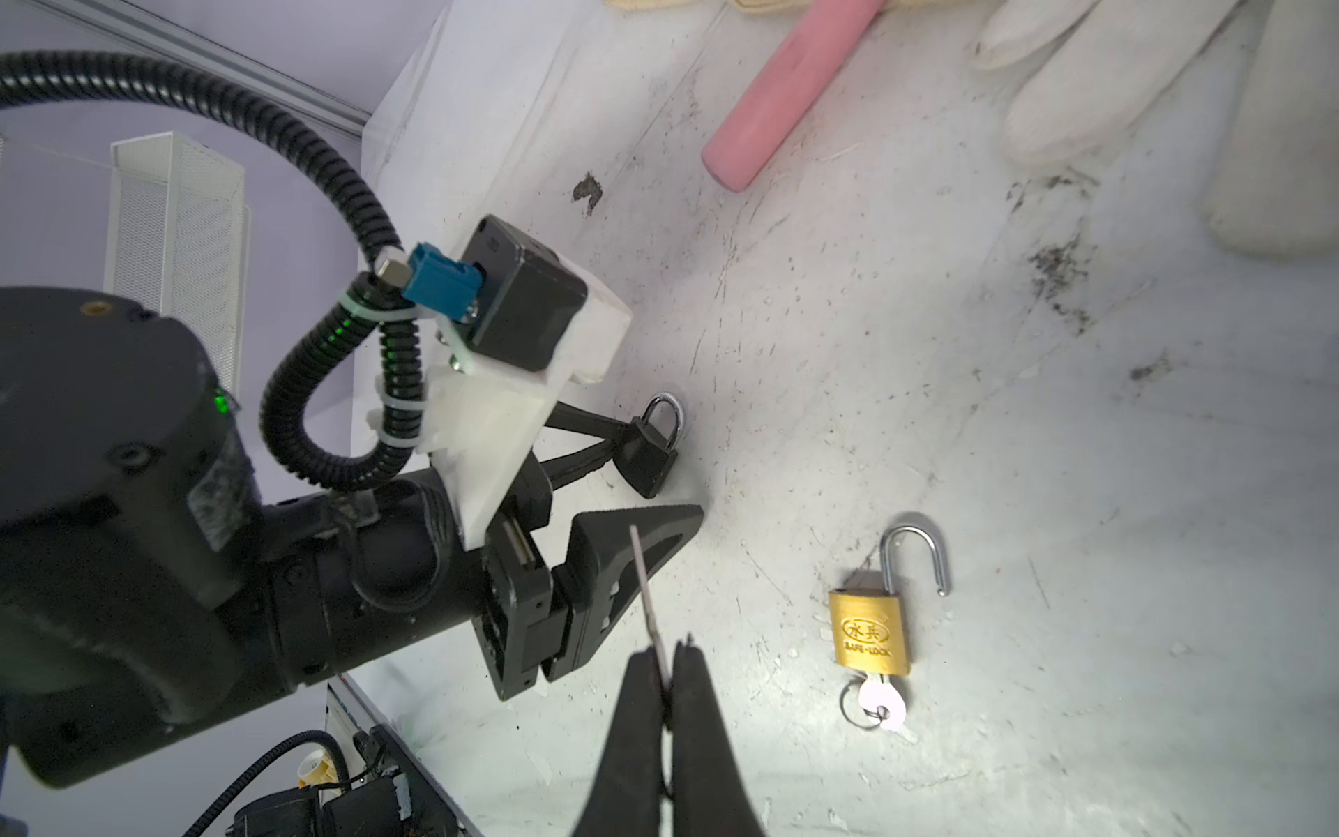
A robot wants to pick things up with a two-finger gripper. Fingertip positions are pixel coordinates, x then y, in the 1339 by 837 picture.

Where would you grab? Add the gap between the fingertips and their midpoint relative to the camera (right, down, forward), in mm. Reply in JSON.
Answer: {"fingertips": [[802, 580], [953, 617]], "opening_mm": 53, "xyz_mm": [77, 67, 174]}

